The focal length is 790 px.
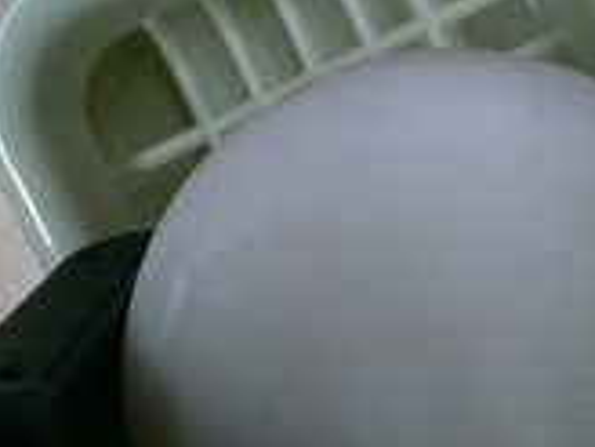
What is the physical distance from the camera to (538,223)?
6.6cm

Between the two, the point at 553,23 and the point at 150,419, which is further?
the point at 553,23

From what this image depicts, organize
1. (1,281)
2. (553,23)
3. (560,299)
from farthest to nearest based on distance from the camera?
(1,281), (553,23), (560,299)

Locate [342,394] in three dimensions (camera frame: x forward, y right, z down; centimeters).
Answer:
(6.9, 0.4, 1.5)

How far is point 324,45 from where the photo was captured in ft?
0.371

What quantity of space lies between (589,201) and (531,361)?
15 mm

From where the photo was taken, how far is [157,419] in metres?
0.076

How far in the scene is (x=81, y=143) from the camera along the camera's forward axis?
10.8 cm

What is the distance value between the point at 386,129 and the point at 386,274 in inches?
0.50

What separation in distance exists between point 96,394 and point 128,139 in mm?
51

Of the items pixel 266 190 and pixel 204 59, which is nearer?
pixel 266 190

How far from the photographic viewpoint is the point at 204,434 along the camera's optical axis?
0.240ft

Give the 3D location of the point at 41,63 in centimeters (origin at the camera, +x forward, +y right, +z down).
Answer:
(10.2, -3.2, -2.0)

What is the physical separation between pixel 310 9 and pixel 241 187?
0.048 m

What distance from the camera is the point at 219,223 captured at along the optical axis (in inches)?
2.84

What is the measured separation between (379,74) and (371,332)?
0.077 feet

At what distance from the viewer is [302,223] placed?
69mm

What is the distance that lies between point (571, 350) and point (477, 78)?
2.5 centimetres

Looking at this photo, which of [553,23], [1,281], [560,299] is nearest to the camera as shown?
[560,299]

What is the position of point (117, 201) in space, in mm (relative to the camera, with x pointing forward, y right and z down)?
(111, -25, -3)

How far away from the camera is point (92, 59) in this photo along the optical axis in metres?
0.110

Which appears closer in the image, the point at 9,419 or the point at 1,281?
the point at 9,419

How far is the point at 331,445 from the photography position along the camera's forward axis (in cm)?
6.9
